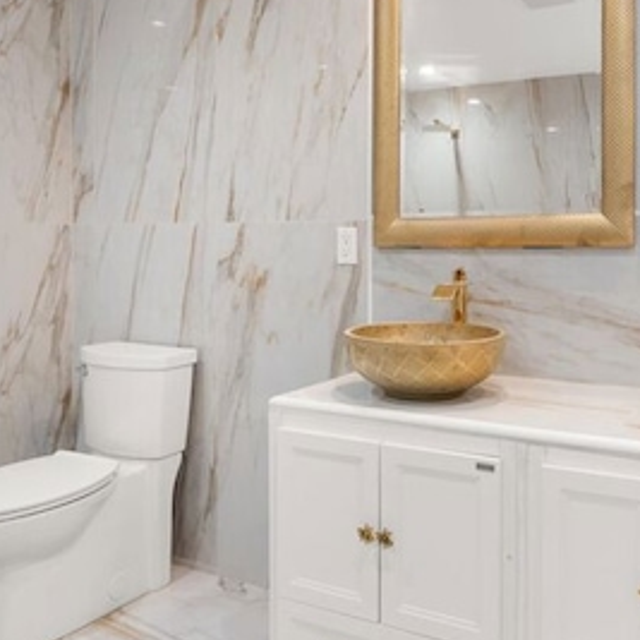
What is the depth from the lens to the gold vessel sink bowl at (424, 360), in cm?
164.8
